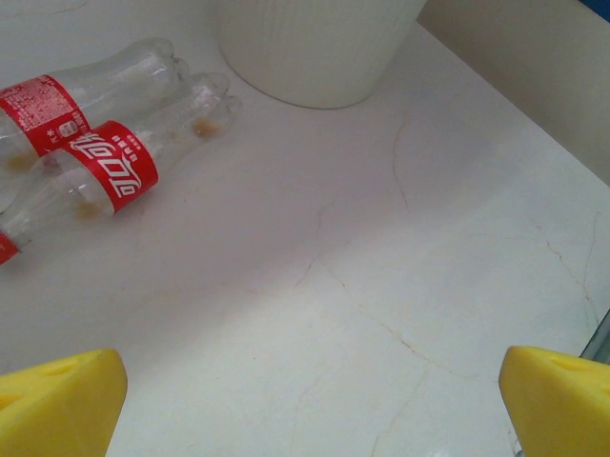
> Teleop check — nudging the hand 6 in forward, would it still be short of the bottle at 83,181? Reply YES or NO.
YES
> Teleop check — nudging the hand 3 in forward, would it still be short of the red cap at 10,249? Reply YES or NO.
YES
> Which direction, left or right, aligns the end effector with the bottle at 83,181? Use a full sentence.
Horizontally, the bottle at 83,181 is offset from the gripper to the left.
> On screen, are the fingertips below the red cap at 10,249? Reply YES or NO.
YES.
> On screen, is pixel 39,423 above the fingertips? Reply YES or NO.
NO.
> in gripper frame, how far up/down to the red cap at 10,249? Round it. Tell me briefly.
It's 5 cm down.
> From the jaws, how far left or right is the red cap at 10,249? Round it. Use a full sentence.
The off-center distance of the red cap at 10,249 from the gripper centerline is 20 cm left.
